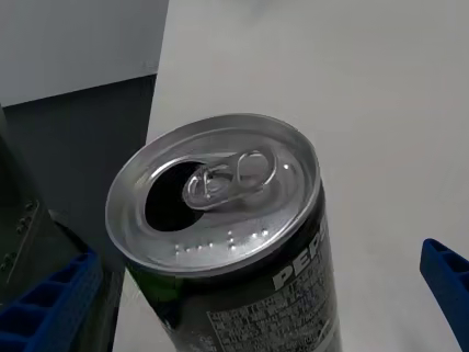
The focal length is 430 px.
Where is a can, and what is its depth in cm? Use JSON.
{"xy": [232, 242], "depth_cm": 8.9}
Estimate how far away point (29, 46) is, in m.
1.777
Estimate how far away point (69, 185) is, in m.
1.462
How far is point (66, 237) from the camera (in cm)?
38.1
